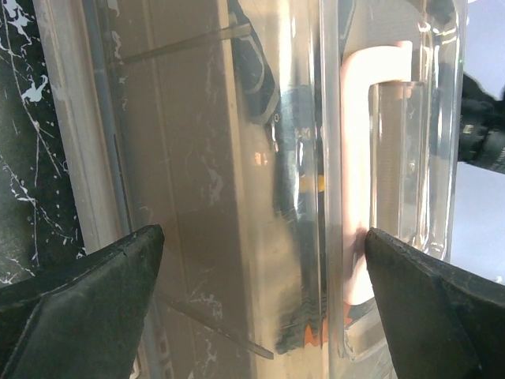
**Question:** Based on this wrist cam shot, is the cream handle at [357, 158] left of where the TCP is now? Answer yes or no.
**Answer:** No.

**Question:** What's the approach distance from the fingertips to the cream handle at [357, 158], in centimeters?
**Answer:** 1.7 cm.

